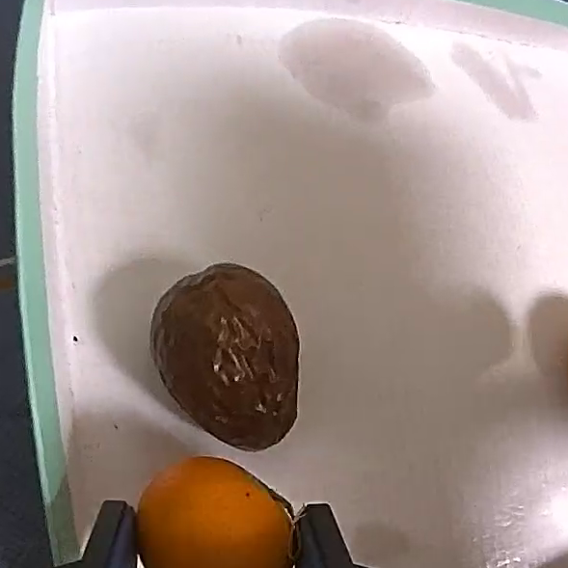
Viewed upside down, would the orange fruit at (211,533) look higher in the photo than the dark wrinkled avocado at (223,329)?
yes

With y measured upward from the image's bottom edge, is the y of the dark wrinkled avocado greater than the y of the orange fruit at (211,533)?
yes

